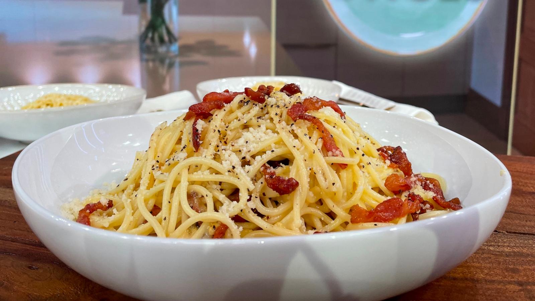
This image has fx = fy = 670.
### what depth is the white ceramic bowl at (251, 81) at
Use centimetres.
103.7 centimetres

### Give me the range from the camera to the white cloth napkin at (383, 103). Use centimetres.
94.4 centimetres

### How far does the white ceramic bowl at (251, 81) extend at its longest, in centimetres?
21.6 centimetres

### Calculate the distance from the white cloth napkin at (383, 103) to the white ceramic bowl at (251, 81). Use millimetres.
212 millimetres

